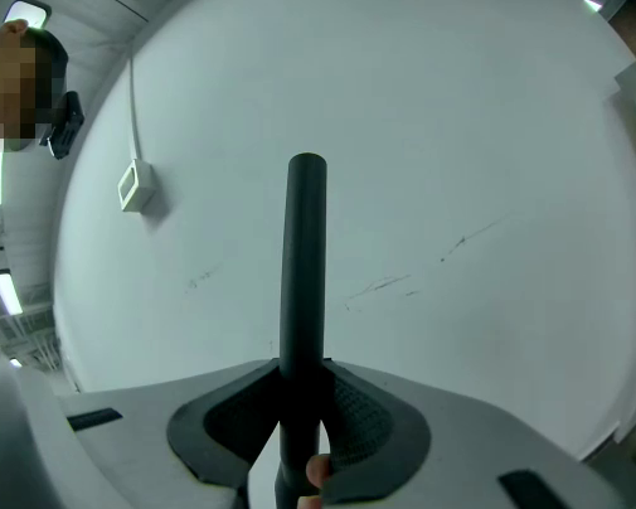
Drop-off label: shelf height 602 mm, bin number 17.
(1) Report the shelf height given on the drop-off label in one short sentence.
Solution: The shelf height is 602 mm.
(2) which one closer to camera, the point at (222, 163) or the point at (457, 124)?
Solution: The point at (457, 124)
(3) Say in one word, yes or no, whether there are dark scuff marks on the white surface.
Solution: Yes
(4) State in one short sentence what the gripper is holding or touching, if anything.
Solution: The gripper is touching a black cylindrical tube between its jaws.
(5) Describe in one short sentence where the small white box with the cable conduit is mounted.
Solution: The small white box is on the white wall.
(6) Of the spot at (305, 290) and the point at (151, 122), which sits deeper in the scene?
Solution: The point at (151, 122)
